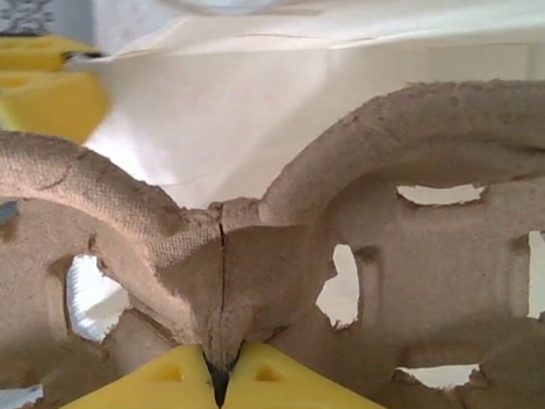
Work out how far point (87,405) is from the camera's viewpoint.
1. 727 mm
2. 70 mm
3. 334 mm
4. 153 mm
2
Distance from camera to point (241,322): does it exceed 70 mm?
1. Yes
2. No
1
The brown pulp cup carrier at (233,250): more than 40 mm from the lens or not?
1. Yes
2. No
1
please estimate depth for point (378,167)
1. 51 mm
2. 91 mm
2
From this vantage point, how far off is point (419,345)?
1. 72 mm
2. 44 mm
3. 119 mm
3
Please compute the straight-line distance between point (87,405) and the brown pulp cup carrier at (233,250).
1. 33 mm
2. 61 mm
1
